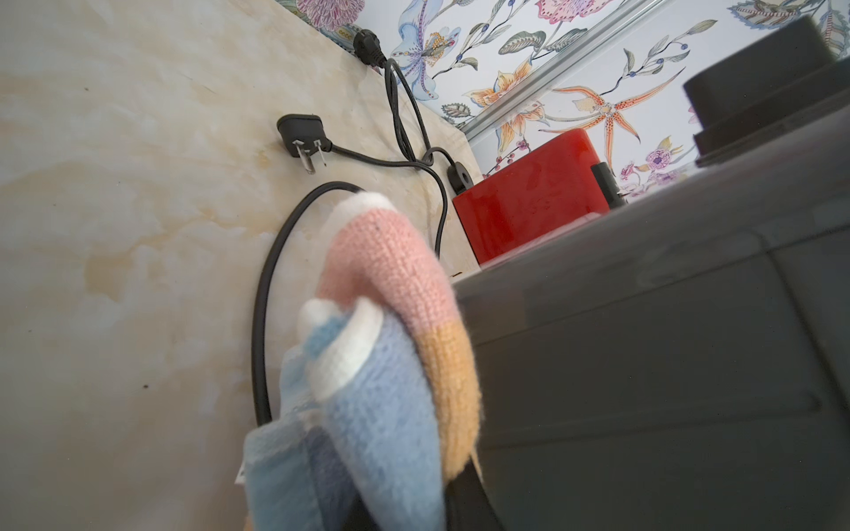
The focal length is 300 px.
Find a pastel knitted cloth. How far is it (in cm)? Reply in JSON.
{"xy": [382, 264], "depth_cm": 6.4}
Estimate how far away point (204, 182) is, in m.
0.171
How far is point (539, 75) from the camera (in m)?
0.659
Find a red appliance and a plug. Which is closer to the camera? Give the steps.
Red appliance: pixel (535, 196), depth ~ 41.6 cm
Plug: pixel (299, 128), depth ~ 21.5 cm
Depths: 21.5 < 41.6
Closer: plug
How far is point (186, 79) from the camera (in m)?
0.186
